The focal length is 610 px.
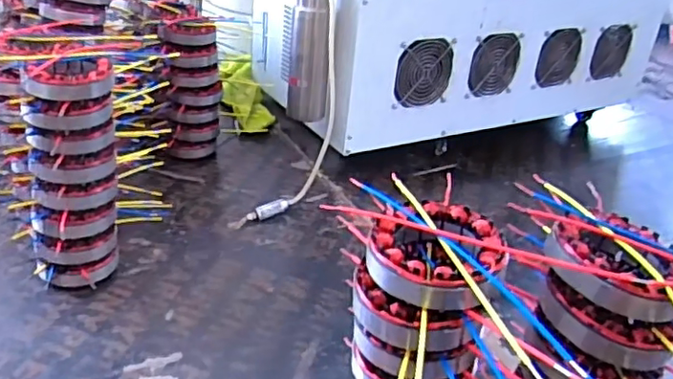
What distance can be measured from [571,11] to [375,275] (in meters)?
0.87

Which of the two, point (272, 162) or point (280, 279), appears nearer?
point (280, 279)

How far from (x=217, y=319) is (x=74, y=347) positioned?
14.4cm

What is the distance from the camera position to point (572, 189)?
3.350ft

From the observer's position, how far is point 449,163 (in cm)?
110.3

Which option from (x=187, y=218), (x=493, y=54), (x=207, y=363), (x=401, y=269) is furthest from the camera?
(x=493, y=54)

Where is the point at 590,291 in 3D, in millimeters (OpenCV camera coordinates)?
(154, 61, 377)

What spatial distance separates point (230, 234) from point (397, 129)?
329mm

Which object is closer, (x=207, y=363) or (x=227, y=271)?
(x=207, y=363)

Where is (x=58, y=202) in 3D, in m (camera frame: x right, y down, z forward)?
(-0.296, 0.013, 0.645)

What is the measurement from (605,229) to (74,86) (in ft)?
1.60

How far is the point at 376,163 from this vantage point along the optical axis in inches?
41.58

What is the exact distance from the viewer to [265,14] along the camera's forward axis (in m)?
1.09

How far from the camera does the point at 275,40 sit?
3.569 ft

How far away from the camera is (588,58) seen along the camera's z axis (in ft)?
3.76

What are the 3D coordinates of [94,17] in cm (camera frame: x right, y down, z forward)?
(-34.1, -24.1, 83.1)

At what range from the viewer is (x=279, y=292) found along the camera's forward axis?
724 mm

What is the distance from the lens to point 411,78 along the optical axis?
37.15 inches

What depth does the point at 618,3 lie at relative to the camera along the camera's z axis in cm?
111.6

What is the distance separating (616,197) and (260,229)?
0.59m

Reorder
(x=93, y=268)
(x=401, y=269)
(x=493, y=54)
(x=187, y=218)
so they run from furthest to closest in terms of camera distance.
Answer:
1. (x=493, y=54)
2. (x=187, y=218)
3. (x=93, y=268)
4. (x=401, y=269)

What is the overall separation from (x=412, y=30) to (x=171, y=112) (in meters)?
0.39
